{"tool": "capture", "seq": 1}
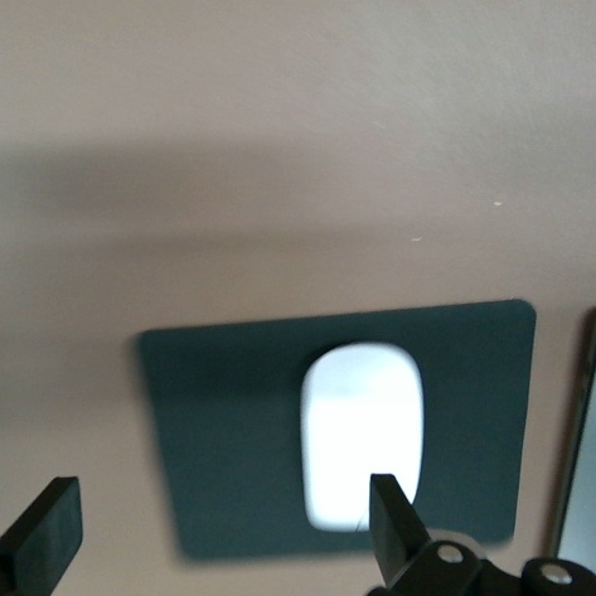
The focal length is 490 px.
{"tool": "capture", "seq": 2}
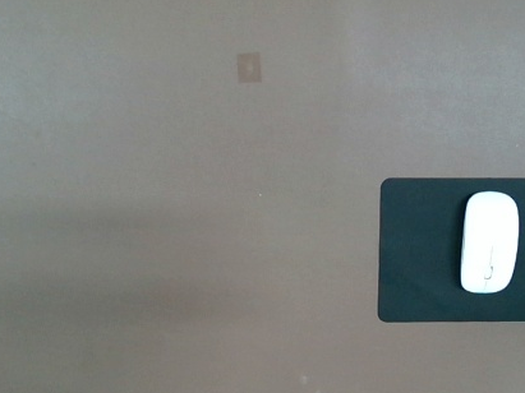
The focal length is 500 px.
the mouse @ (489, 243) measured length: 11.2 cm
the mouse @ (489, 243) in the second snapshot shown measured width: 6.1 cm
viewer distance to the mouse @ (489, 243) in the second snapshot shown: 54.2 cm
